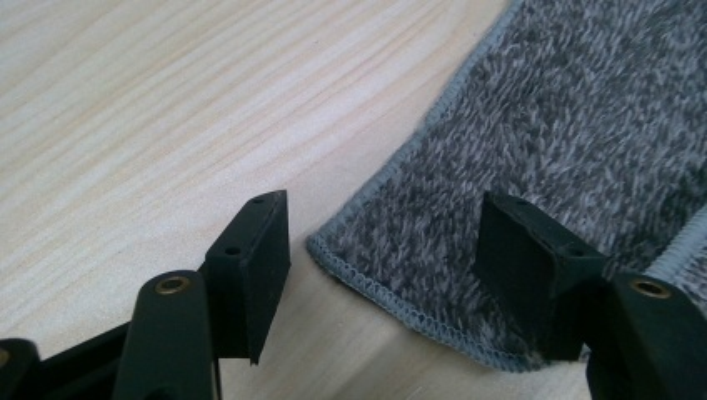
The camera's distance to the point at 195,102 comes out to 5 in.
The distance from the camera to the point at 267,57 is 6 in.
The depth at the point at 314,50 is 6 in.
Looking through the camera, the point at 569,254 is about 3 in away.
